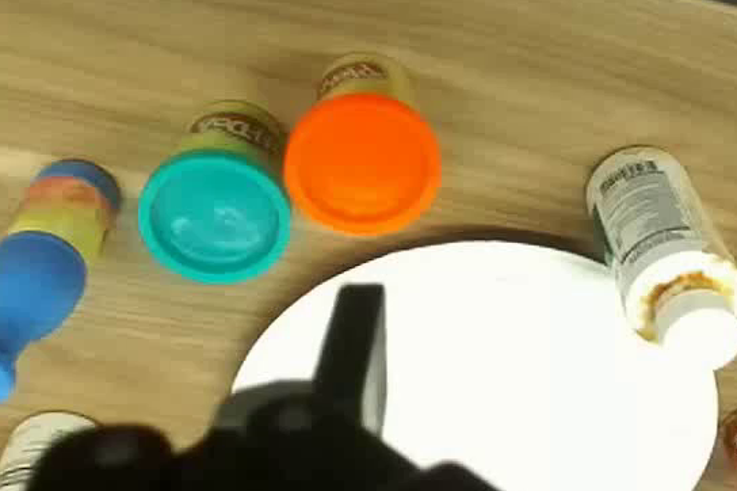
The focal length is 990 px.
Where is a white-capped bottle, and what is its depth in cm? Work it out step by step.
Position in the image: (671, 262)
Endpoints: (617, 284), (716, 234)
Span in pixels = √((716 − 617)² + (284 − 234)²) = 111 px
True span ≈ 3.8 cm
Depth = focal length × true span / span in pixels = 990 × 3.8 / 111 = 33.9 cm
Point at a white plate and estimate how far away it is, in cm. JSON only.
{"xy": [533, 395], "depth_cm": 45.6}
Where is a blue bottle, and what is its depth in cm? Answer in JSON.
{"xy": [45, 252], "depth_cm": 32.9}
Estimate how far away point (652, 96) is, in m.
0.385
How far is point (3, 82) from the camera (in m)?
0.363
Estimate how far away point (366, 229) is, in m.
0.342
